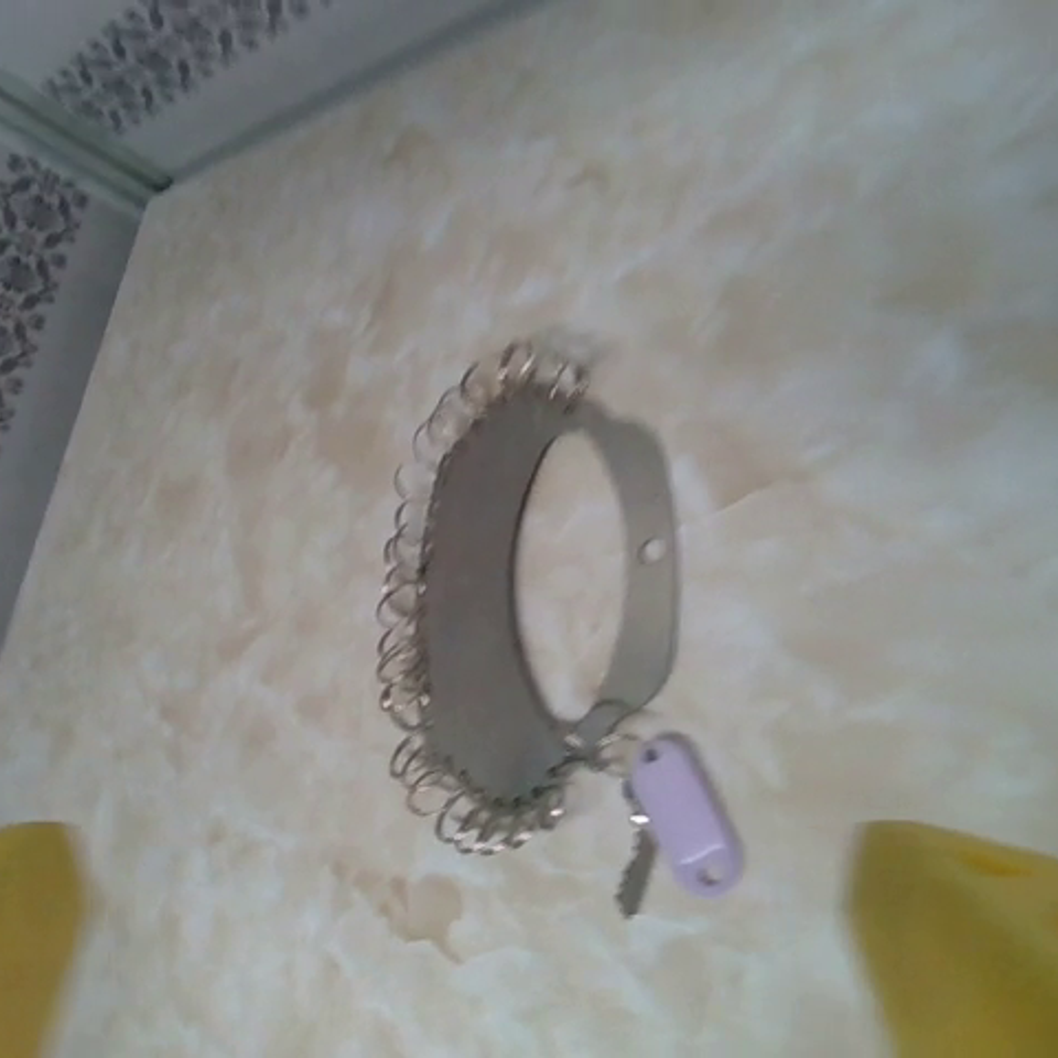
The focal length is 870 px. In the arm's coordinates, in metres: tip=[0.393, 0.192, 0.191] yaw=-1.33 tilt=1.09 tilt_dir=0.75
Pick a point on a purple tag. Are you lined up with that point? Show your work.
Purple tag: at (679, 812)
Where the gripper would land, going straight down: (954, 902)
Error right in the picture ≈ -0.072 m
Error up in the picture ≈ 0.029 m
Picture right, in the arm's axes = (cos(yaw), sin(yaw)) = (cos(-1.33), sin(-1.33)) = (0.238, -0.971)
Picture up, in the arm's axes = (-sin(yaw), cos(yaw)) = (0.971, 0.238)
Move = error right · picture right + error up · picture up = -0.072 · (0.238, -0.971) + 0.029 · (0.971, 0.238) = (0.011, 0.077) m
New position = tip + move = (0.393, 0.192) + (0.011, 0.077) = (0.404, 0.269) m
Distance to move = √(0.011² + 0.077²) = 0.078 m
Lined up (within 0.02 m)? 0.078 ≥ 0.02, so no
